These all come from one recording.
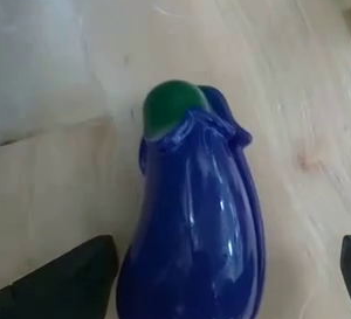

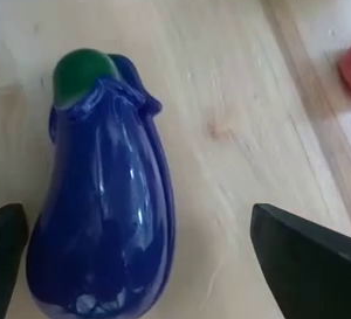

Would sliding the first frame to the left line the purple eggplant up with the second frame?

Yes

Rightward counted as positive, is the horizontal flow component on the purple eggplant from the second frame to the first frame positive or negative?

Positive

